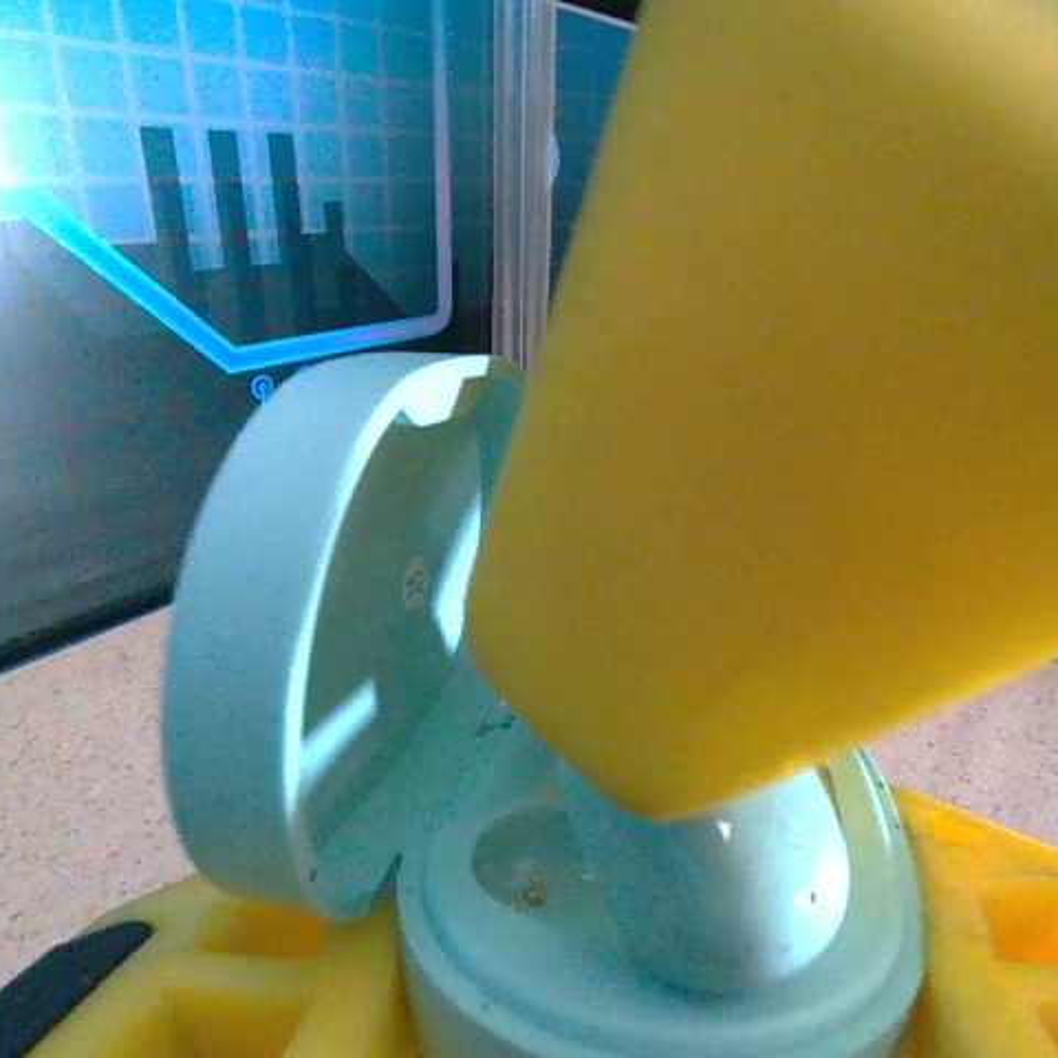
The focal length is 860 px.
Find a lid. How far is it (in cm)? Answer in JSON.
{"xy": [287, 770], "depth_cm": 4.6}
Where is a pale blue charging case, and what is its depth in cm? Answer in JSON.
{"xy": [395, 792], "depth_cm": 6.6}
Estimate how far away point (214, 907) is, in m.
0.063
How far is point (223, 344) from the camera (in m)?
0.588
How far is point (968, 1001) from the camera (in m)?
0.054
